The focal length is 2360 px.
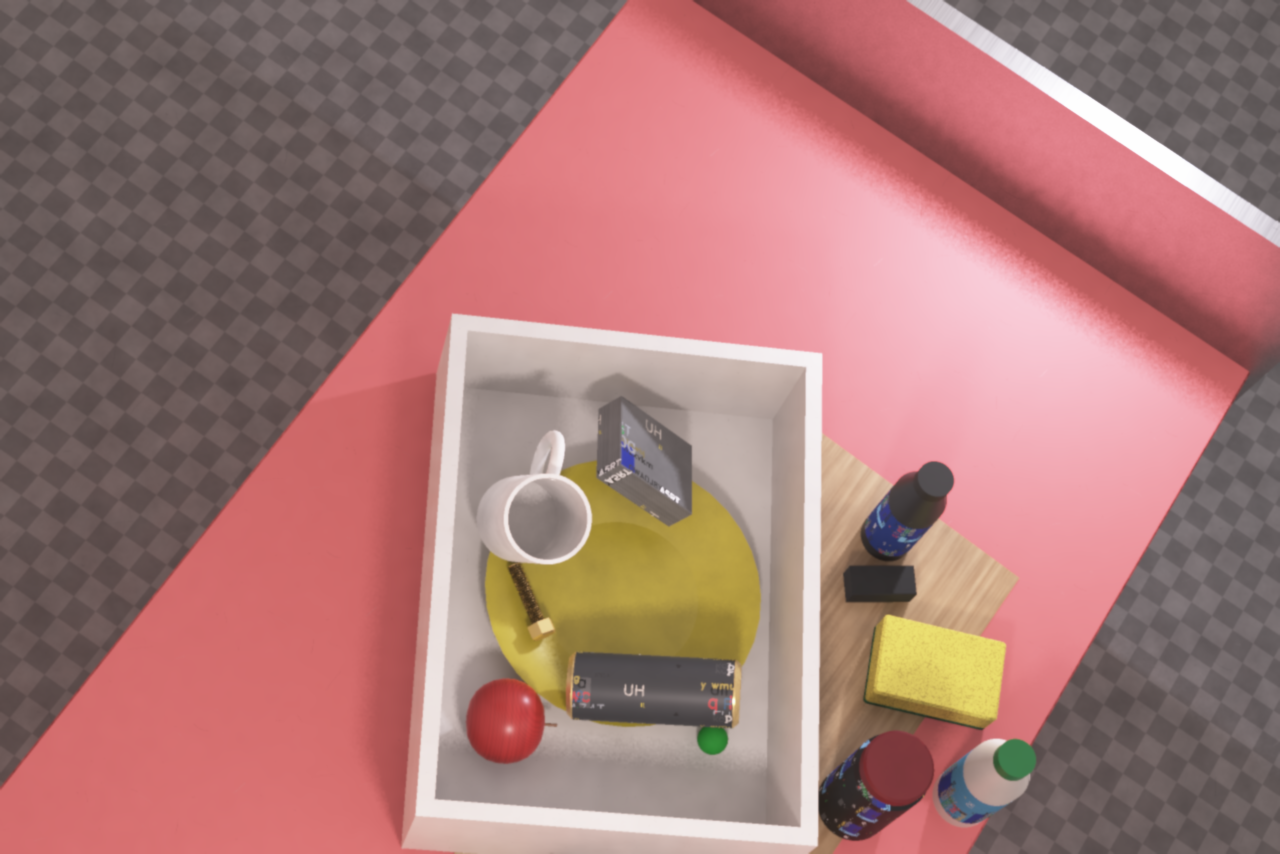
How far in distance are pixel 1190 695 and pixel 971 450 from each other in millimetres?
827

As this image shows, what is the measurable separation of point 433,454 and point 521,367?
0.330ft

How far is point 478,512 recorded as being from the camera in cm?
188.5

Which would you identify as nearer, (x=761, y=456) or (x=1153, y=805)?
(x=761, y=456)

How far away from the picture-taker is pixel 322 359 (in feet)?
8.796

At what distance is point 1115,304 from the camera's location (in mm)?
2111

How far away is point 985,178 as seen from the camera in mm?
2107

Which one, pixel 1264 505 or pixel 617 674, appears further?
pixel 1264 505

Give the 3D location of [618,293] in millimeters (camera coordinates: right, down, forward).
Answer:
(-18, -115, 2026)

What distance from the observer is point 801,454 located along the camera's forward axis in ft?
6.178

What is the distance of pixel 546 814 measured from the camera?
172.8cm

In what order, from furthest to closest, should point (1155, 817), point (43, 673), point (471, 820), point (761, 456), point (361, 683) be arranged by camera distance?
point (1155, 817)
point (43, 673)
point (761, 456)
point (361, 683)
point (471, 820)

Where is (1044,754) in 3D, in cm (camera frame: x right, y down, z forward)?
(45.7, 37.0, 266.6)

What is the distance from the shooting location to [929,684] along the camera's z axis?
6.266 ft

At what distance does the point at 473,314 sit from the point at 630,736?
38.4cm

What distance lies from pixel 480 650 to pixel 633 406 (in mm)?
230

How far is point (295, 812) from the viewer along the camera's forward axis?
181.6 centimetres
